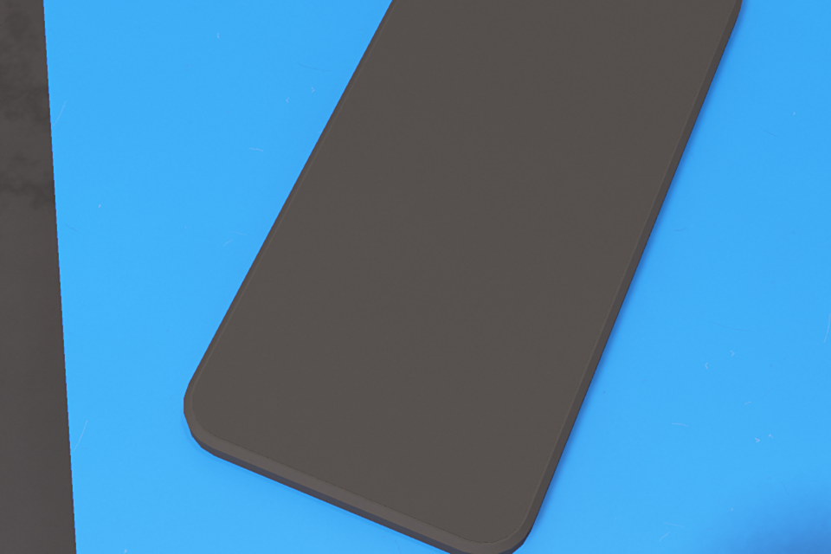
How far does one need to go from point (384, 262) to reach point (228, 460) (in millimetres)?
52

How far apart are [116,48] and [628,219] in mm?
125

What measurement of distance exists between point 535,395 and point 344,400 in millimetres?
38

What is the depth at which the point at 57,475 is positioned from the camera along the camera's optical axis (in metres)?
0.775

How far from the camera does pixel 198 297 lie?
12.67 inches

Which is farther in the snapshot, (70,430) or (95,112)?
(95,112)

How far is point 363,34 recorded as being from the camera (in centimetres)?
35.2

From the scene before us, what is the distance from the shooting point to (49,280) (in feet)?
2.706

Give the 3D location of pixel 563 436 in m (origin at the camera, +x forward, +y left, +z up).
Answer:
(0.301, -0.030, -0.032)

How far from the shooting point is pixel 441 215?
322 millimetres

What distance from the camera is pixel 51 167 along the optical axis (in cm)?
85.7

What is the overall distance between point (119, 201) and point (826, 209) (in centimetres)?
15.5

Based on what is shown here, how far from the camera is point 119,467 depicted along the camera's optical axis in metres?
0.305

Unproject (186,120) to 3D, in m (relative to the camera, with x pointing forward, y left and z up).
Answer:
(0.342, 0.052, 0.035)

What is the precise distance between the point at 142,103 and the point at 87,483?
0.090 m

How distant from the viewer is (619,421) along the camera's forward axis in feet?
1.017

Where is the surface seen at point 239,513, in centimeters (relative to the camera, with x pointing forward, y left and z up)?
(30.1, 3.5, -4.7)

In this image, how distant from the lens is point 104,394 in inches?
12.28

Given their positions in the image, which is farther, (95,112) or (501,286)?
(95,112)

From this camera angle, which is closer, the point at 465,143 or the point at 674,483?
the point at 674,483

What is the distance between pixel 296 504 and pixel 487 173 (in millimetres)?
82
